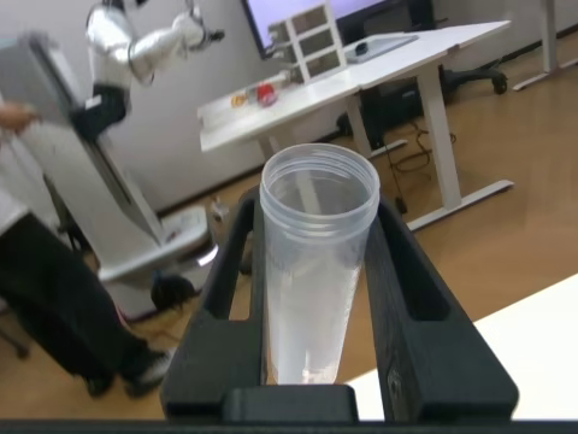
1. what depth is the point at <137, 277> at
Maybe 72 in.
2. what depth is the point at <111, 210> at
Maybe 68 in.
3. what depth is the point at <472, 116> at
Maybe 103 in.
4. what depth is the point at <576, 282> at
Maybe 14 in.
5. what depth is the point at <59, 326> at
Maybe 52 in.
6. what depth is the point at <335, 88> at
Maybe 57 in.
